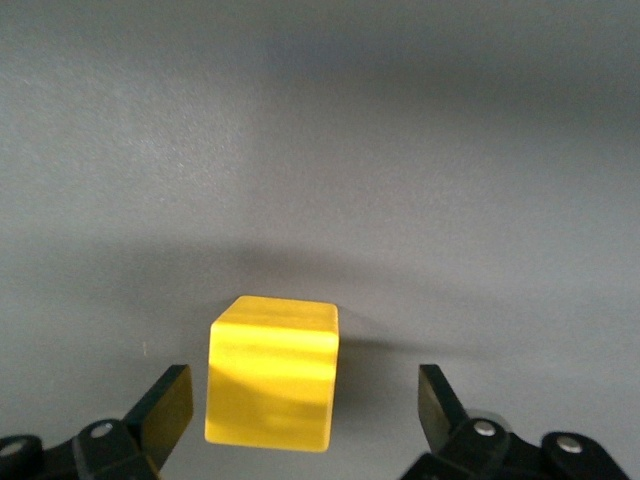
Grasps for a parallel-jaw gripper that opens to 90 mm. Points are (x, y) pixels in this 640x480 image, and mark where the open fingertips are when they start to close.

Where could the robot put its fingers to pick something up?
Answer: [[202, 351], [357, 367]]

